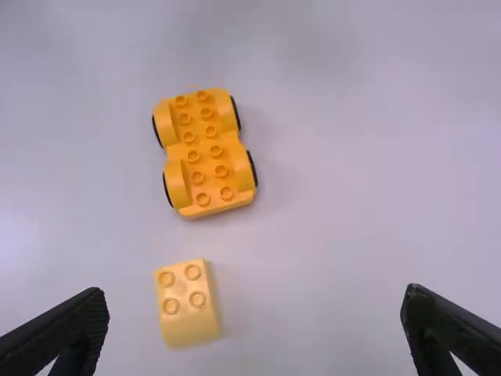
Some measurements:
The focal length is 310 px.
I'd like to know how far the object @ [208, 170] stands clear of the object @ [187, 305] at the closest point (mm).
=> 27 millimetres
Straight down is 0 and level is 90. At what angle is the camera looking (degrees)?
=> 22 degrees
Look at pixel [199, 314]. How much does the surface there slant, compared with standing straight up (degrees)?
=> 79 degrees
